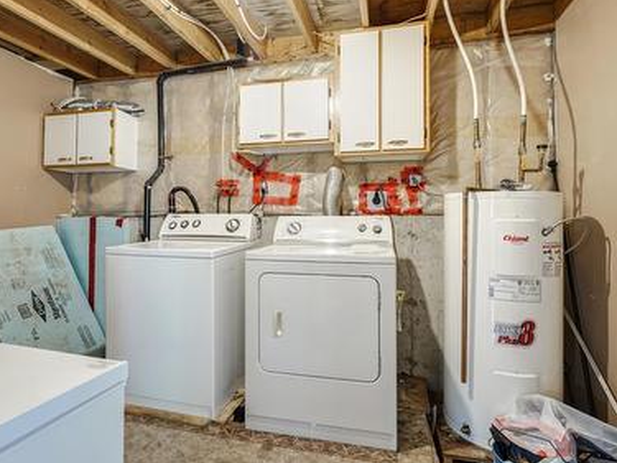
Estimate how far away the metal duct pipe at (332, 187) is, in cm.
274.6
